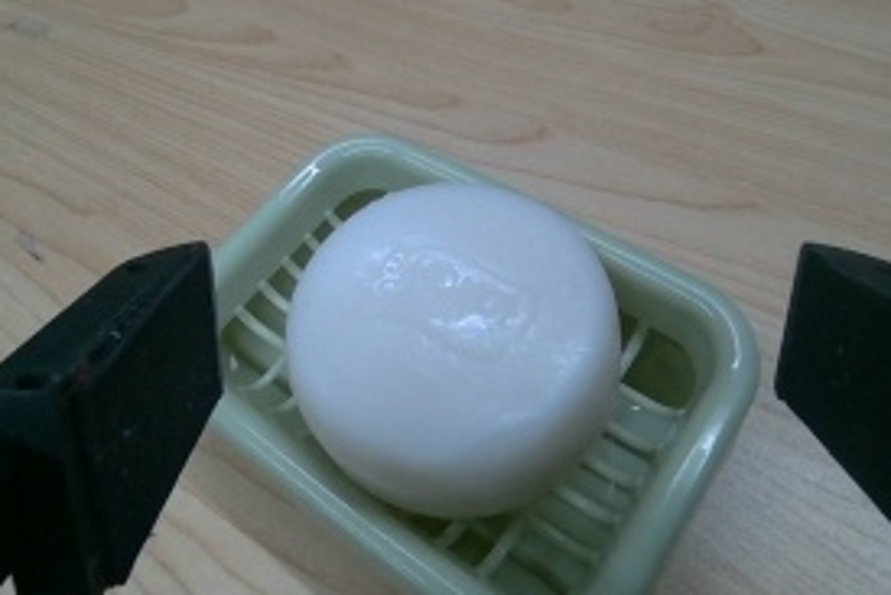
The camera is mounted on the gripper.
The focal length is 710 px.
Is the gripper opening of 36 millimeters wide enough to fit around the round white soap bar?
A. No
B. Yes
A.
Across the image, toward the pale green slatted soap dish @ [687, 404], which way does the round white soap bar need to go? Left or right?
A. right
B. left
A.
